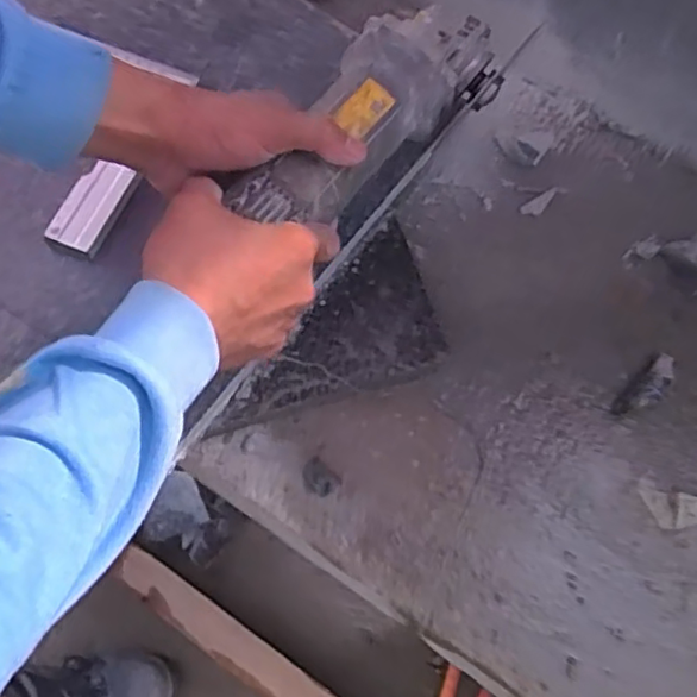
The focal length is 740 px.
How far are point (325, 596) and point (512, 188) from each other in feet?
2.56

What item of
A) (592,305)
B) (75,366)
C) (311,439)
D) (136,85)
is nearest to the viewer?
(75,366)

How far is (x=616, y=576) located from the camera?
0.49 meters

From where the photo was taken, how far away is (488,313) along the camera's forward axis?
562mm

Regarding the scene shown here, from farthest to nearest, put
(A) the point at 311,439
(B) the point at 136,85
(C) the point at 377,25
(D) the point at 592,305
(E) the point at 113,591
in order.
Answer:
1. (E) the point at 113,591
2. (D) the point at 592,305
3. (A) the point at 311,439
4. (C) the point at 377,25
5. (B) the point at 136,85

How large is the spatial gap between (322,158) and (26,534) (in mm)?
265

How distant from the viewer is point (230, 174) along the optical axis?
434 millimetres

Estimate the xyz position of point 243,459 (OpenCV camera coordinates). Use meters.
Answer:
(-0.072, 0.076, 0.504)

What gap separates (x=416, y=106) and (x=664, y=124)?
24.4 cm

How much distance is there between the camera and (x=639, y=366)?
1.806 feet

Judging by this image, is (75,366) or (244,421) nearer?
(75,366)

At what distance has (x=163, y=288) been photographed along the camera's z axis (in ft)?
1.16

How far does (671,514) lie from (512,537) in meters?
0.11

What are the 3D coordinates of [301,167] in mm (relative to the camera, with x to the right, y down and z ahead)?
(-28, -107, 437)

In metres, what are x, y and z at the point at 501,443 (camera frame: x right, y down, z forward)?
(0.108, 0.067, 0.520)

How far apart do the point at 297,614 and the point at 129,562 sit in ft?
0.89

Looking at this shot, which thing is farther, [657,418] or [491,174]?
[491,174]

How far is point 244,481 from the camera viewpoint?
498 millimetres

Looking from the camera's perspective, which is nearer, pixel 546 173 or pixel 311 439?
pixel 311 439

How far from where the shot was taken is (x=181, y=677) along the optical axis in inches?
43.20

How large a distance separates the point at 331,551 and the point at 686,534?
244 millimetres

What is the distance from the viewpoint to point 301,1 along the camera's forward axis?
61.0 cm

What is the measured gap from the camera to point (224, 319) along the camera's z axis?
376 mm
